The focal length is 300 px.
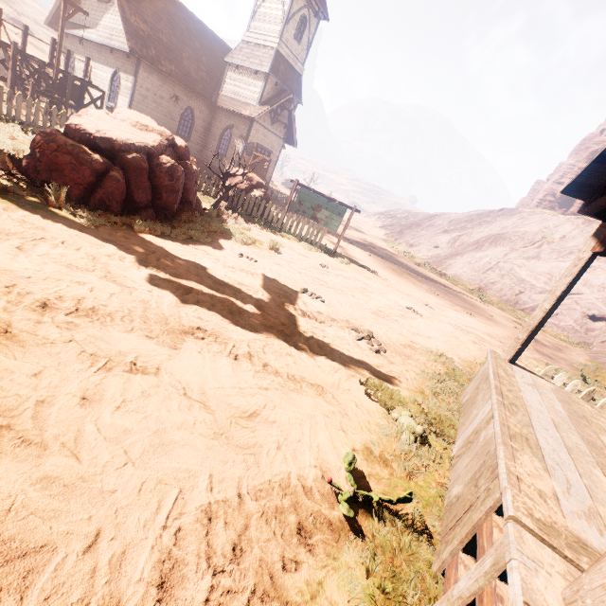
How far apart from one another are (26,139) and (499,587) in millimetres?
13321

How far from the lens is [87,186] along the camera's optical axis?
19.1 feet

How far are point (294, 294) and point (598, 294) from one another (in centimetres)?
3304

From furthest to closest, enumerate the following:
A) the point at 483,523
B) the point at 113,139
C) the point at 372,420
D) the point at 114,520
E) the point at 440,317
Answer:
the point at 440,317 → the point at 113,139 → the point at 372,420 → the point at 483,523 → the point at 114,520

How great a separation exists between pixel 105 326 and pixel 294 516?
258 centimetres

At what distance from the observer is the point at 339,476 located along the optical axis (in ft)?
8.70

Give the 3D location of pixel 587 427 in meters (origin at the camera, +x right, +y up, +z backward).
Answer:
(3.31, -1.45, -3.52)

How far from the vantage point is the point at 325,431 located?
10.1 ft

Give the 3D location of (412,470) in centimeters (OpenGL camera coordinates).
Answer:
(103, -157, -285)

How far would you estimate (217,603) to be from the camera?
61.6 inches

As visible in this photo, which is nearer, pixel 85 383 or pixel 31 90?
pixel 85 383

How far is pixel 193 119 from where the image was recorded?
22.1 m

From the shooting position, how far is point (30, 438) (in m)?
1.90

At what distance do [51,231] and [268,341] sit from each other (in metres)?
3.69

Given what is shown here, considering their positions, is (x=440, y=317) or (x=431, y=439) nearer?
(x=431, y=439)

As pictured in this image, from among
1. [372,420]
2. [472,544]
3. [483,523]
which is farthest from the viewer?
[372,420]

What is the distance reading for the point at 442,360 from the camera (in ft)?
21.0

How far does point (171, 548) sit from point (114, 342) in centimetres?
199

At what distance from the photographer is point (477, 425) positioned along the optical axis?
11.1 ft

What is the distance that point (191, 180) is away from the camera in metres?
8.32

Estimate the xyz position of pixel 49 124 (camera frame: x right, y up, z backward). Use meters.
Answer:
(-10.70, 7.54, -12.80)

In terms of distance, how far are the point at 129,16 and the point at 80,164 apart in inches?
756

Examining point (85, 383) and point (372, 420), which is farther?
point (372, 420)
